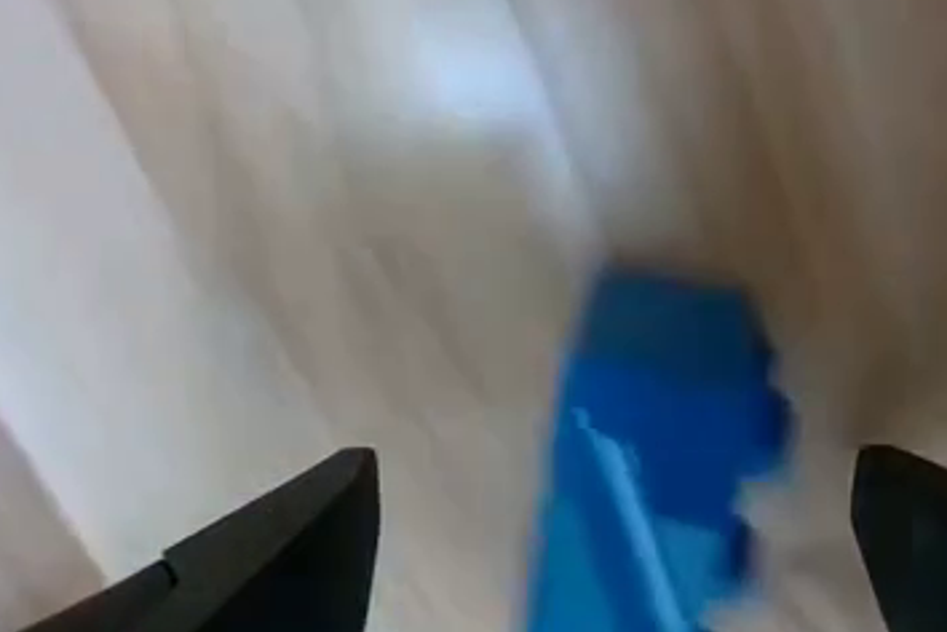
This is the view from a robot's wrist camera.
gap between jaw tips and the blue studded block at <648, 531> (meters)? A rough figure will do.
0.01 m, roughly.
